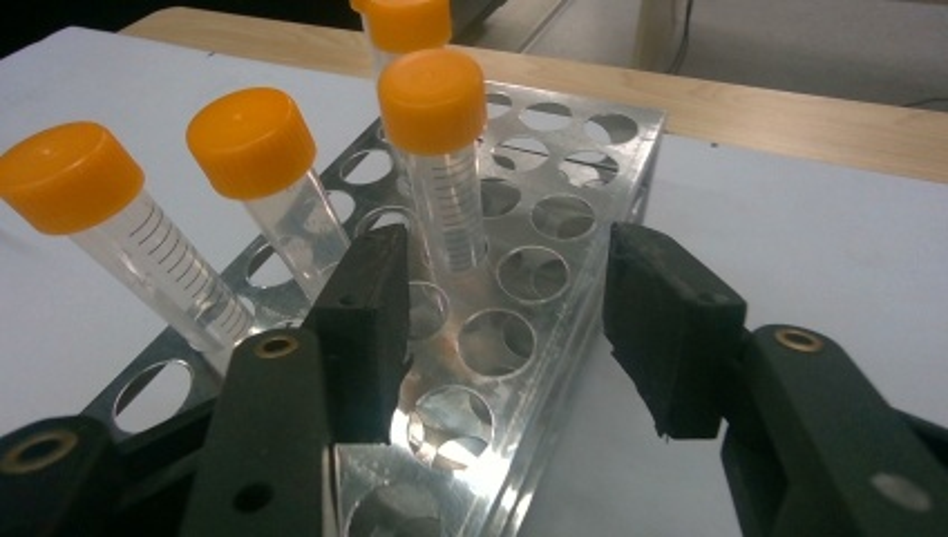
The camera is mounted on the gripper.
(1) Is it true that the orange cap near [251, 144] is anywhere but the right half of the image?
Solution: yes
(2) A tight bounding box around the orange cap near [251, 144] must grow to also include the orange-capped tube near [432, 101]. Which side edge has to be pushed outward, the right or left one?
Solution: right
